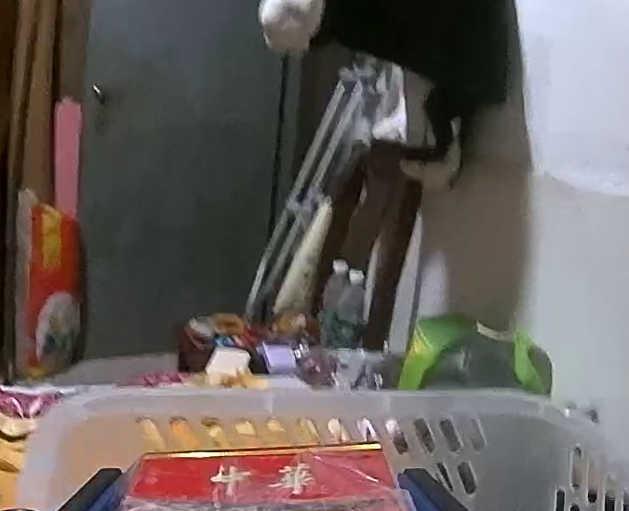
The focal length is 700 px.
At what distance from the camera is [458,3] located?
3.996ft

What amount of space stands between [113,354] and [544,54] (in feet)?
6.520

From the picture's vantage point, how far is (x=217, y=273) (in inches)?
106.06

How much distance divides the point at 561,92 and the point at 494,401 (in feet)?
2.997

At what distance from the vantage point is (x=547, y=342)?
1163 mm

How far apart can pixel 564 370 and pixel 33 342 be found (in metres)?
1.849

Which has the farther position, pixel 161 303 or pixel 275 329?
pixel 161 303

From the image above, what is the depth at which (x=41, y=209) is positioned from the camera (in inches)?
90.56

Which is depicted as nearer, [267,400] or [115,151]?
[267,400]

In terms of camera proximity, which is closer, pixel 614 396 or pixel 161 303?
pixel 614 396

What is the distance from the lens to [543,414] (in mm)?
363

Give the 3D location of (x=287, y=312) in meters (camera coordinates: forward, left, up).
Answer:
(1.839, 0.070, -0.151)

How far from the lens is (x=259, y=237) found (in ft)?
9.020

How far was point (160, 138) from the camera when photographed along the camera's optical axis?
2543mm

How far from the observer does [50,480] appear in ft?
0.832

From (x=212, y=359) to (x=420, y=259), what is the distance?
0.533m

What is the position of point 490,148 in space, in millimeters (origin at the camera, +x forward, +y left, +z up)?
(1341, -351, 216)

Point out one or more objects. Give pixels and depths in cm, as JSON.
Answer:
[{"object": "red cigarette pack", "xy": [262, 504], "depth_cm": 12.3}, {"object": "white slotted plastic basket", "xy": [493, 437], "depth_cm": 36.0}, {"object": "grey door", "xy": [188, 111], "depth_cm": 255.9}]
